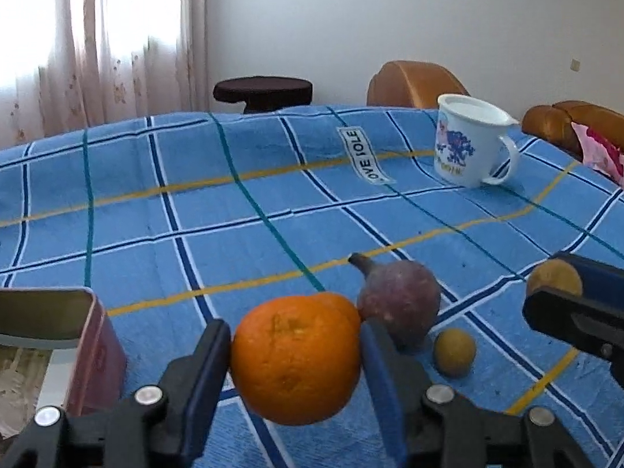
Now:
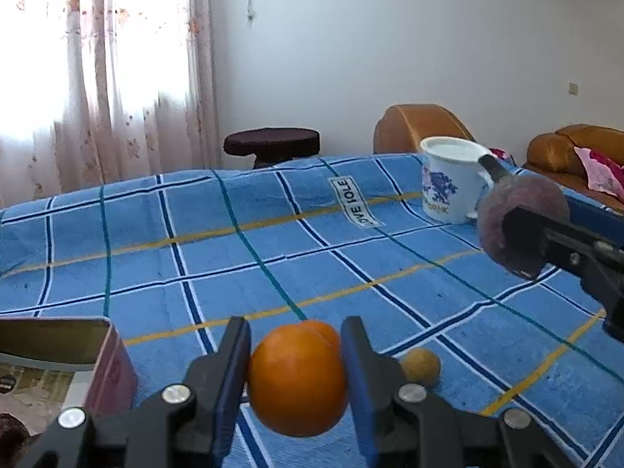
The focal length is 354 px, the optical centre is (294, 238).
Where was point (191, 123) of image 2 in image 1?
[181, 69]
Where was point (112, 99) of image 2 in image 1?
[100, 43]
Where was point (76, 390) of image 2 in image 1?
[55, 373]
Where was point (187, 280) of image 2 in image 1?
[180, 236]
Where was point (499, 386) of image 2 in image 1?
[532, 373]
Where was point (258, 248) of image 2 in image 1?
[260, 201]
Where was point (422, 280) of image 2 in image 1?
[444, 247]
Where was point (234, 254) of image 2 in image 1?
[233, 207]
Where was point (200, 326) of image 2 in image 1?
[197, 292]
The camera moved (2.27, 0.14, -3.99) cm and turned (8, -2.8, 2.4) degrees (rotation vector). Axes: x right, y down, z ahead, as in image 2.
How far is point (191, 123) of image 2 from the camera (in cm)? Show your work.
Same point in image 1: (181, 69)
Lens distortion: too large to triangulate
Depth ≈ 209.7 cm
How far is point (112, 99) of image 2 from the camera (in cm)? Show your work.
Same point in image 1: (100, 43)
Lens distortion: too large to triangulate
Depth ≈ 136.3 cm
